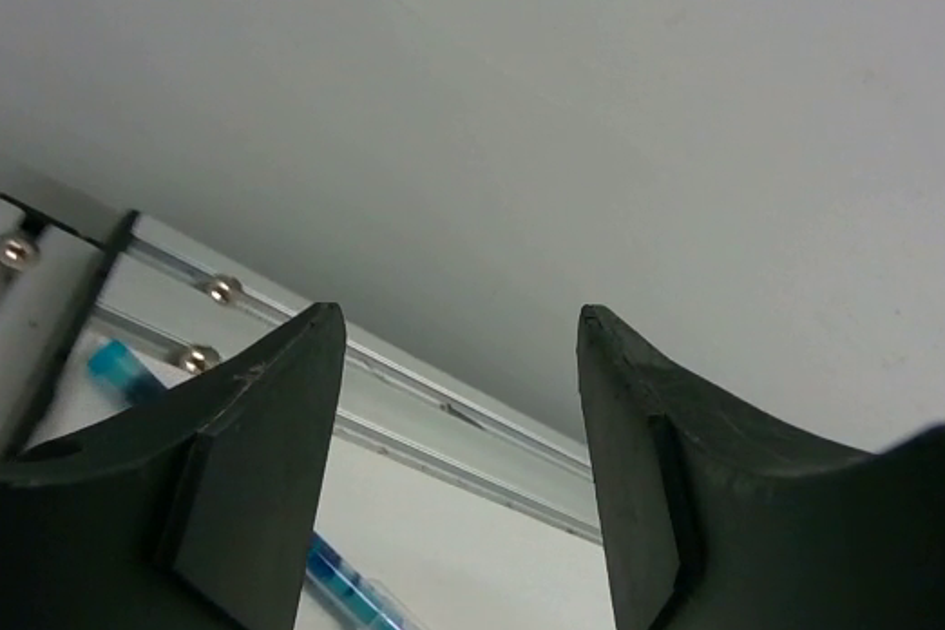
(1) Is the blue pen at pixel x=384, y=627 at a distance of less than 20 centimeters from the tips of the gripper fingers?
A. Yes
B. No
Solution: A
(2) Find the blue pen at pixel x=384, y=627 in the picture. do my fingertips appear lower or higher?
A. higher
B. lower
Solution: A
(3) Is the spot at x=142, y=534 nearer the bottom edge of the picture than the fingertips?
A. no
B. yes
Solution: B
